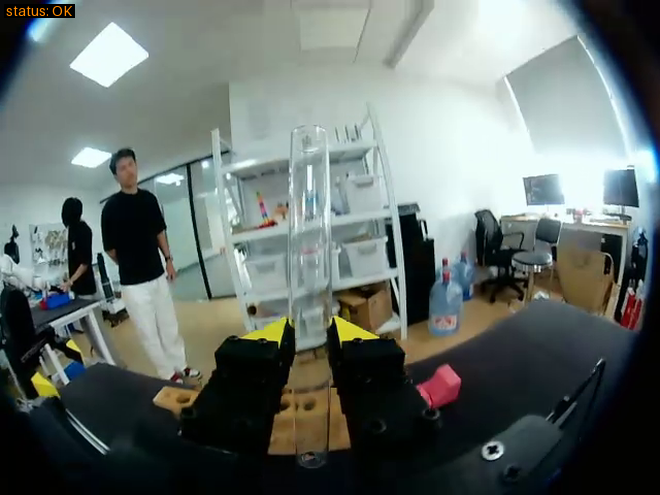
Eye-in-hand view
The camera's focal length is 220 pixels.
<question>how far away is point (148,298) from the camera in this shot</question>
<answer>Approximately 110cm.</answer>
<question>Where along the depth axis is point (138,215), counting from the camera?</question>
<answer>Approximately 108cm.</answer>
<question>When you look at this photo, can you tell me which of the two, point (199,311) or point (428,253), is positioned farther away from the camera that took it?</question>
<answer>Point (199,311).</answer>
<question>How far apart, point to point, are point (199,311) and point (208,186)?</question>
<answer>Approximately 193cm.</answer>
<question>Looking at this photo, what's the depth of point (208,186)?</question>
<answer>Approximately 311cm.</answer>
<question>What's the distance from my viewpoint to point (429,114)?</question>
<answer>Approximately 172cm.</answer>
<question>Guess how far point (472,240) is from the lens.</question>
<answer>Approximately 189cm.</answer>
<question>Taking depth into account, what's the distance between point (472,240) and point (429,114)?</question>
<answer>Approximately 140cm.</answer>
